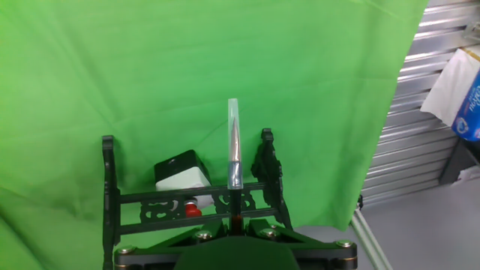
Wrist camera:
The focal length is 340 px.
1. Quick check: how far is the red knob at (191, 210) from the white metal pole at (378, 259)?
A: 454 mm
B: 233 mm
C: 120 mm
A: 454 mm
